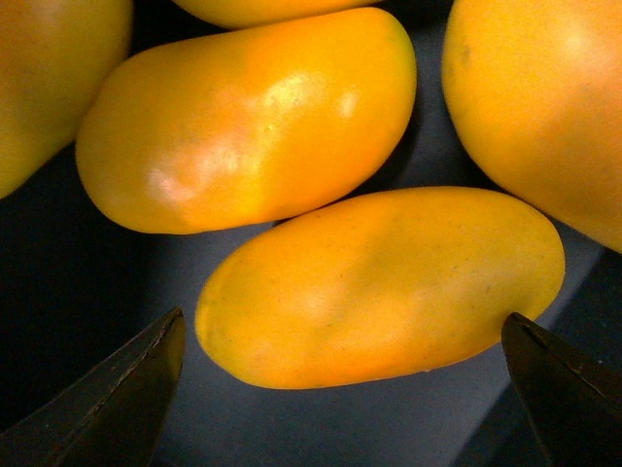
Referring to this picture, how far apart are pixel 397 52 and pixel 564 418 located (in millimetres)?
93

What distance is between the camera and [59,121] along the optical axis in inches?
4.45

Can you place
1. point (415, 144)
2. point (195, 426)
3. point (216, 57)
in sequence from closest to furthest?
point (216, 57), point (415, 144), point (195, 426)

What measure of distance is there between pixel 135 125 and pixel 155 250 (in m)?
0.076

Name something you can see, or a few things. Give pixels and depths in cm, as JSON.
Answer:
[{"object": "yellow-orange mango", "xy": [379, 286], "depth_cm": 9.9}]

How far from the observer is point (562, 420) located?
0.262 feet

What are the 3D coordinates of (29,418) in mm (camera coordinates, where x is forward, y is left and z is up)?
(63, 47, -30)

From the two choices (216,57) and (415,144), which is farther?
(415,144)

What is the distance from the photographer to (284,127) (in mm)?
95

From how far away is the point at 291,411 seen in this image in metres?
0.180

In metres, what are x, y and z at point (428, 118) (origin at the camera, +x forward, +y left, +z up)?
(0.127, -0.038, 0.039)

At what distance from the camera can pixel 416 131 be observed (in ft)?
0.422

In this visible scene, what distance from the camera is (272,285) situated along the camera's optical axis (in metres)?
0.104

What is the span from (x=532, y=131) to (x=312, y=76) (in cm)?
5.2

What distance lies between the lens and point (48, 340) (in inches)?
7.74

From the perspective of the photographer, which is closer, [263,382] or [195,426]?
[263,382]

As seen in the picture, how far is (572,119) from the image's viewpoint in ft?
0.262

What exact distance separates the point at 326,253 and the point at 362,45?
0.054 meters
